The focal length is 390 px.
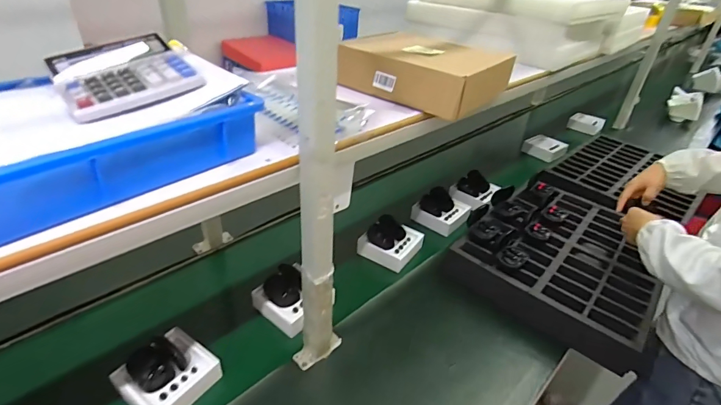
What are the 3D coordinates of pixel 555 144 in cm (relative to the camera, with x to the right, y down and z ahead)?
(84.3, -24.9, 169.8)

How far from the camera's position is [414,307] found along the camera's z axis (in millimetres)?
926

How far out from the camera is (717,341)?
0.773 metres

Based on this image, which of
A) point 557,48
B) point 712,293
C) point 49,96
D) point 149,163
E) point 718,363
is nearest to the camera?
point 149,163

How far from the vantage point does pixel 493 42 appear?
1.147m

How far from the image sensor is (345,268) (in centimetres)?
108.6

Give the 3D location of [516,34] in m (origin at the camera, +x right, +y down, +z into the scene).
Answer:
(0.432, -0.464, 1.084)

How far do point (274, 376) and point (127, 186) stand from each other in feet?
1.576

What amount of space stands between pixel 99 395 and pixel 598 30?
1.709 m

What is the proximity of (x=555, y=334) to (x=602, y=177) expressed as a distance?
767 mm

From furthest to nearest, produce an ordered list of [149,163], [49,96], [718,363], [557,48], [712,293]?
1. [557,48]
2. [718,363]
3. [712,293]
4. [49,96]
5. [149,163]

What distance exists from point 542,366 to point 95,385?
0.948 meters

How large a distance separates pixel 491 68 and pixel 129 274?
0.960 meters

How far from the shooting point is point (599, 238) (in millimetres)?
1071

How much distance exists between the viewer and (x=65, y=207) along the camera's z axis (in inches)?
15.96

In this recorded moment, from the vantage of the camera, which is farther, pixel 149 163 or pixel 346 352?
pixel 346 352

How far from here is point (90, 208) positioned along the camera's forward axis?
42.7cm

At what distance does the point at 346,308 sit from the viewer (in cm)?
107.5

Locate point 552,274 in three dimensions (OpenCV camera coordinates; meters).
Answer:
(0.457, 0.172, 0.936)

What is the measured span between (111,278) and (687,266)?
3.973ft

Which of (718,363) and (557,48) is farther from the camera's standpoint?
(557,48)

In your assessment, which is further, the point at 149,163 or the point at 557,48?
the point at 557,48

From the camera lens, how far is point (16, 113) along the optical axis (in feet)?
1.561
